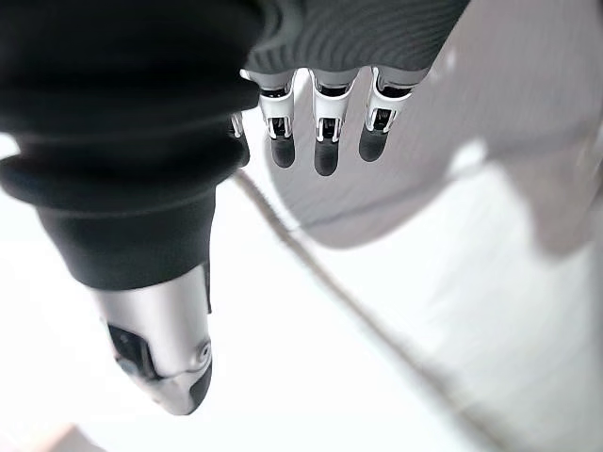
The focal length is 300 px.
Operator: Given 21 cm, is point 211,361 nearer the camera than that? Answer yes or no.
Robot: Yes.
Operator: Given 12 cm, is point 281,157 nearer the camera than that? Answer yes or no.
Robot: No.
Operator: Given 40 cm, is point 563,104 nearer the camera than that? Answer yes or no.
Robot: Yes.
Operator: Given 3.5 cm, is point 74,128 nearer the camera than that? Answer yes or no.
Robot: No.
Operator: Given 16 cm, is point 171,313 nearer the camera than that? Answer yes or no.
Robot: Yes.
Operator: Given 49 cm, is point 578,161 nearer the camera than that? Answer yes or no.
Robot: Yes.
